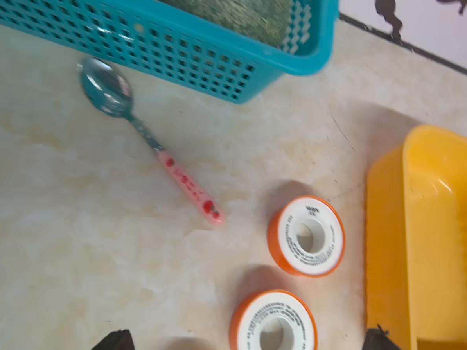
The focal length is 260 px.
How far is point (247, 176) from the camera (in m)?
0.26
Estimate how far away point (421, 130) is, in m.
0.26
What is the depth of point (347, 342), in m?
0.25
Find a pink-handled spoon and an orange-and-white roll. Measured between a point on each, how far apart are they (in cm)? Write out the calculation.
Pink-handled spoon: at (148, 135), depth ≈ 23.4 cm
Orange-and-white roll: at (274, 340), depth ≈ 22.8 cm
Offset across the image ≈ 20.2 cm
Depth offset = 23.4 - 22.8 = 0.6 cm
Distance = sqrt(offset across the image^2 + depth offset^2) = sqrt(20.2^2 + 0.6^2) = 20.2 cm
